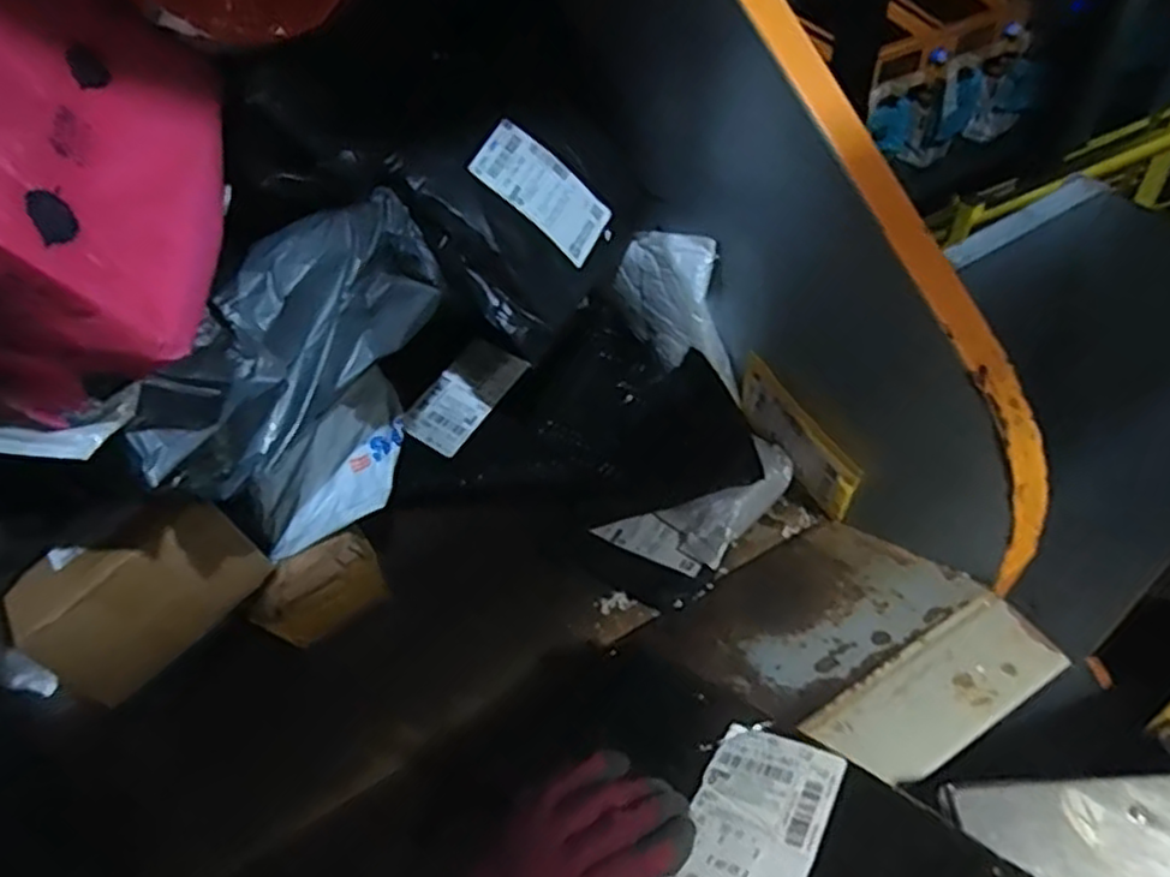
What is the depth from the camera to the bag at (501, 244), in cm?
72.5
